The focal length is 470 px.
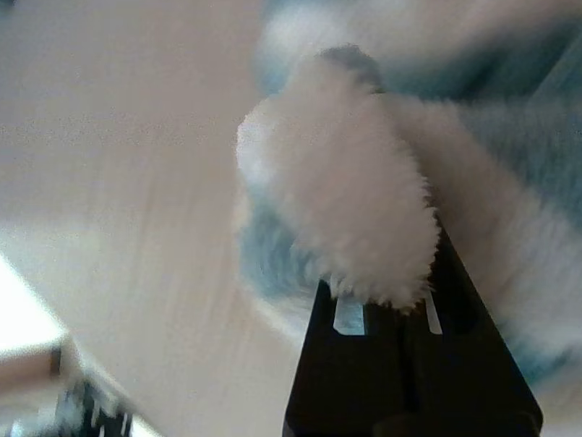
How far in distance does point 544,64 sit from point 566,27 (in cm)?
1.4

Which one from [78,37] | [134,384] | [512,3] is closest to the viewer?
[512,3]

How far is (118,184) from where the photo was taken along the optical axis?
437mm

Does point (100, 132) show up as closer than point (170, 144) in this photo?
No

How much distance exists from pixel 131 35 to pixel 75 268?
24.2cm

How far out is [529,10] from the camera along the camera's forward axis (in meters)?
0.163

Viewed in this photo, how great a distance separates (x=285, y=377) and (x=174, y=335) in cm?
12.2

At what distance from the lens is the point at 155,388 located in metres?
0.389

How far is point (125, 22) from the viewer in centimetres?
43.1

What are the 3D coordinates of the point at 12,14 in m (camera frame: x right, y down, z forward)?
(-0.374, -0.277, 0.672)

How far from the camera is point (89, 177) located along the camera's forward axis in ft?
1.579

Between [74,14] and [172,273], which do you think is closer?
[172,273]

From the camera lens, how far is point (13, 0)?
65.6 cm

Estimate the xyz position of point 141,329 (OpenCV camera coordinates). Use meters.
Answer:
(-0.123, 0.092, 0.405)

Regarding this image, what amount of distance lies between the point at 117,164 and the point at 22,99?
0.977ft

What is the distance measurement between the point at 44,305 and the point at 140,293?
228 millimetres

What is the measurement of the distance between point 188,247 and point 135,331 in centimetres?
10.9

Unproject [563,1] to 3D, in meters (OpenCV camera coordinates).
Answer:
(0.098, -0.079, 0.156)

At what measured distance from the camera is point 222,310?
1.065 feet

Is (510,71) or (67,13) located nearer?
(510,71)

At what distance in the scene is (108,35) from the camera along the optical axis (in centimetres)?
45.5

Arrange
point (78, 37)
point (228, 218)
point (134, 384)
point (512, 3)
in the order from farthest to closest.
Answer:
1. point (78, 37)
2. point (134, 384)
3. point (228, 218)
4. point (512, 3)

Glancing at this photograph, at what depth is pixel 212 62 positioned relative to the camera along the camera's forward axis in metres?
0.333
